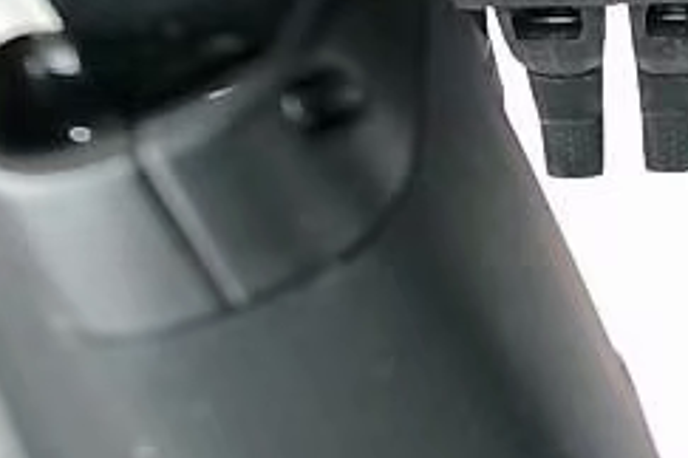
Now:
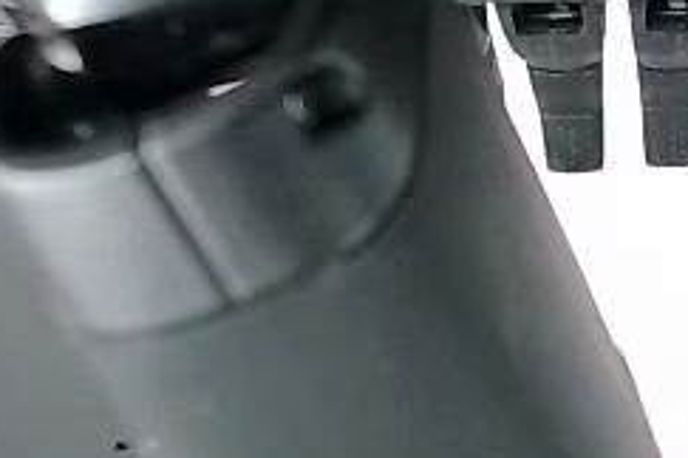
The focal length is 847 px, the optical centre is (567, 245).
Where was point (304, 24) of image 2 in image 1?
on the gripper
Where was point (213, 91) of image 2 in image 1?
on the gripper
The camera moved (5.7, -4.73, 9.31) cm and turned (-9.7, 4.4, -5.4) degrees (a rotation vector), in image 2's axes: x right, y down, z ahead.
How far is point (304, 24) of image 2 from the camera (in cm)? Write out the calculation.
In image 1: it moves with the camera, so can't triangulate
Depth by eye ≈ 5.6 cm
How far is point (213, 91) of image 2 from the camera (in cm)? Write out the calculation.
In image 1: it moves with the camera, so can't triangulate
Depth by eye ≈ 5.6 cm
